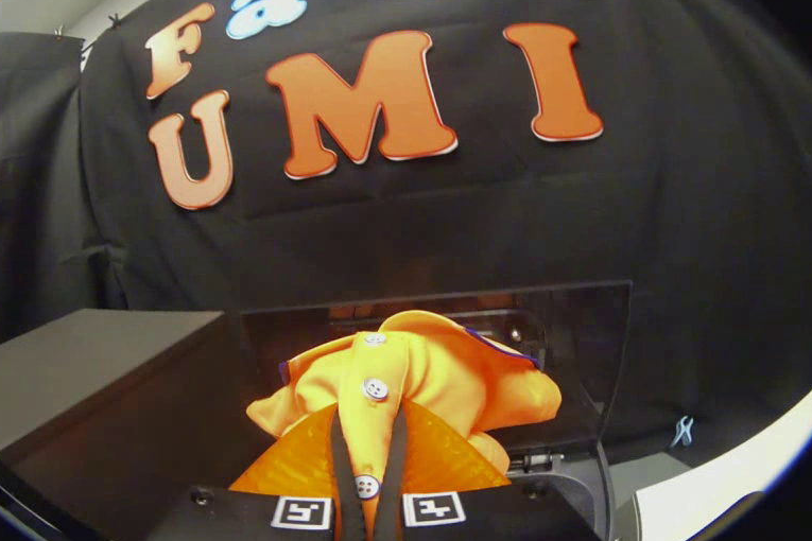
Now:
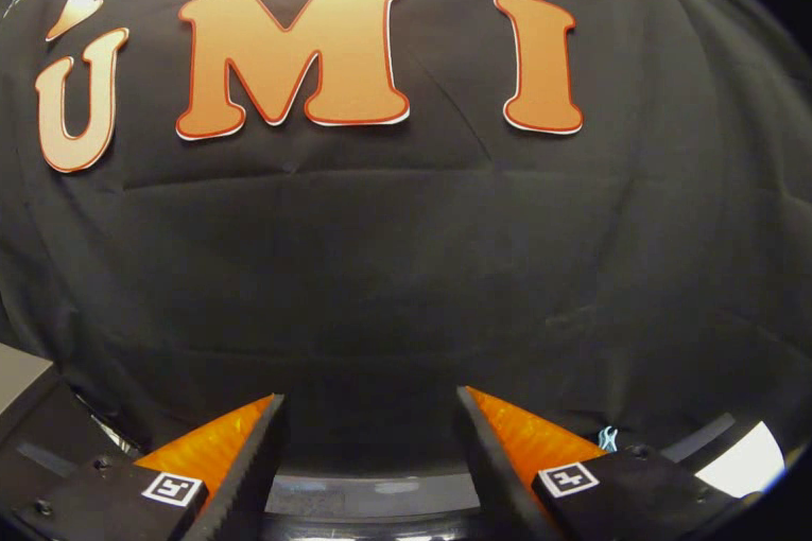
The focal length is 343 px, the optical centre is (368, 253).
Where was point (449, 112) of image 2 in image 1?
[489, 135]
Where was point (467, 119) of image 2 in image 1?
[504, 139]
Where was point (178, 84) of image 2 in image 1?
[279, 135]
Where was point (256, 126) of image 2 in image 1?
[345, 165]
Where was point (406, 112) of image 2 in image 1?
[455, 142]
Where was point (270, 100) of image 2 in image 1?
[352, 144]
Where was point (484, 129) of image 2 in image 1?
[520, 145]
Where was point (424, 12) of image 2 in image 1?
[451, 55]
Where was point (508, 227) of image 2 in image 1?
[556, 225]
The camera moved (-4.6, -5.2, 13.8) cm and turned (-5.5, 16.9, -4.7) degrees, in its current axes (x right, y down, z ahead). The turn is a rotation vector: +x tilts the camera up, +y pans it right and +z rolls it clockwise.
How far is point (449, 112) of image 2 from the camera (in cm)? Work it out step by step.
In image 1: (489, 135)
Lens distortion: too large to triangulate
Depth by eye ≈ 46.7 cm
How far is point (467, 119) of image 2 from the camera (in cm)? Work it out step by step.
In image 1: (504, 139)
Lens distortion: too large to triangulate
Depth by eye ≈ 47.1 cm
